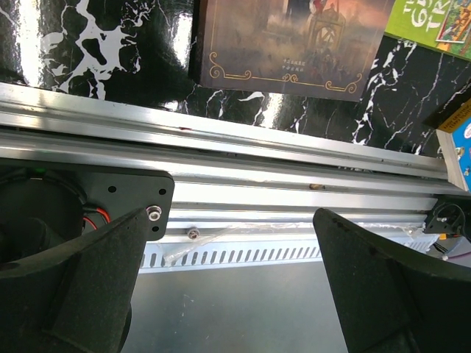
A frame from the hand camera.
Operator: If the aim is to nudge the green book at 436,23 so it ends up nearer the brown book at 313,48, should the gripper contact the green book at 436,23 on its right or left side from the camera's perspective?
Robot: right
Operator: If the image is turned a quarter turn clockwise, does the green book at 436,23 end up higher or lower than the brown book at 313,48?
Robot: lower
